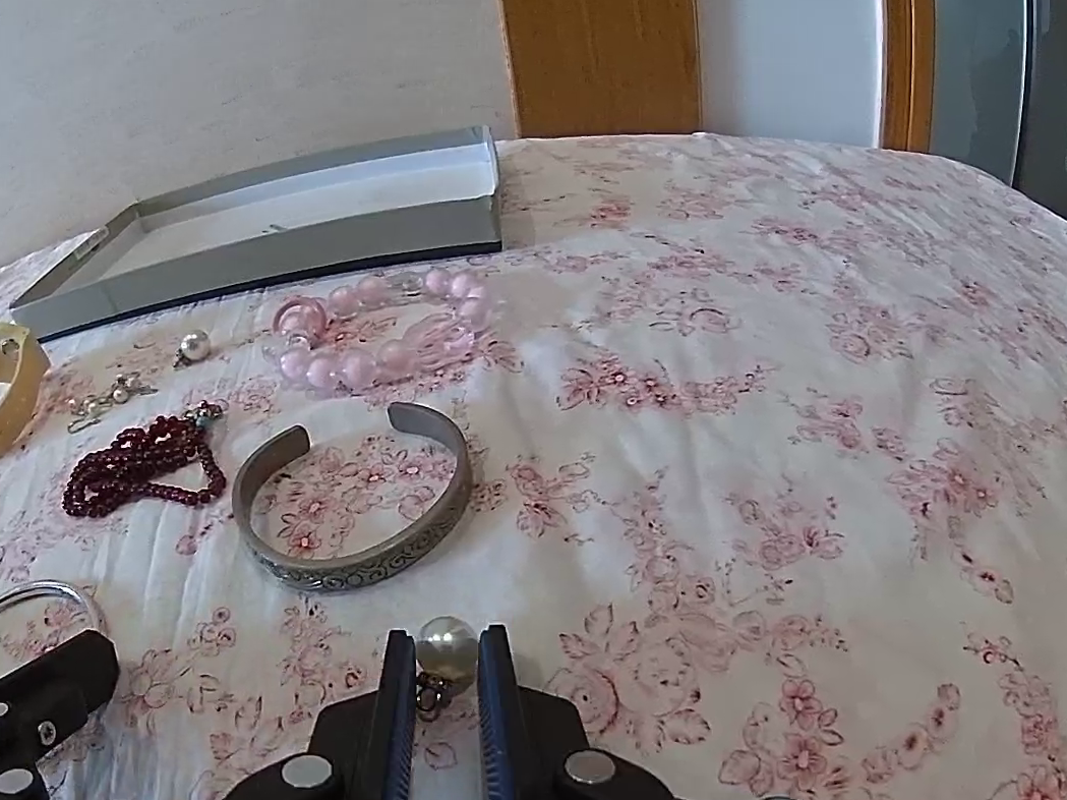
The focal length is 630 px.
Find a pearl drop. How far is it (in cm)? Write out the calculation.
Position in the image: (446, 649)
Edge pixels: (446, 617), (446, 679)
Span in pixels = 679 - 617 = 62 px
True span ≈ 1.3 cm
Depth = focal length * true span / span in pixels = 630 * 1.3 / 62 = 13.2 cm
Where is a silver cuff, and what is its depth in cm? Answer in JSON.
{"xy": [366, 567], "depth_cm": 14.8}
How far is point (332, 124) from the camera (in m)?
0.48
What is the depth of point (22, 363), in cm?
24.3
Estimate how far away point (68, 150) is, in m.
0.48
